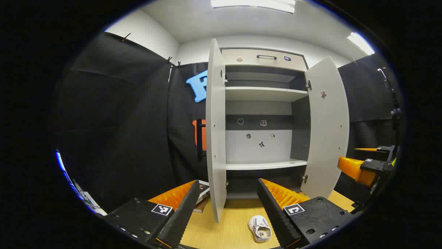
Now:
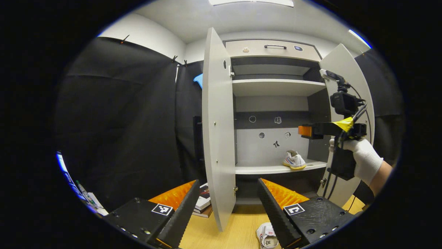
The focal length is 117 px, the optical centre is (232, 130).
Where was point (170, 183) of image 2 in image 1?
[162, 181]
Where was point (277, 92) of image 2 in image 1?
[264, 98]
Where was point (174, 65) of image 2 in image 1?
[168, 66]
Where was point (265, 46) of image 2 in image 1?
[257, 56]
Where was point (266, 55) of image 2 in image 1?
[257, 65]
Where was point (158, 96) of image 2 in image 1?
[152, 96]
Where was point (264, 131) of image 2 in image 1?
[251, 132]
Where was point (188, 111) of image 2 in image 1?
[179, 112]
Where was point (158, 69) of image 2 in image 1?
[153, 69]
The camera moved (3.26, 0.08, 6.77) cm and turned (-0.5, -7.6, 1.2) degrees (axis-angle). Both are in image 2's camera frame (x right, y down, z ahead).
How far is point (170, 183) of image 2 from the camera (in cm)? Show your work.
In image 1: (162, 181)
Lens distortion: too large to triangulate
Depth by eye ≈ 73.9 cm
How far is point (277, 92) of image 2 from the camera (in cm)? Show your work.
In image 1: (264, 98)
Lens distortion: too large to triangulate
Depth by eye ≈ 59.5 cm
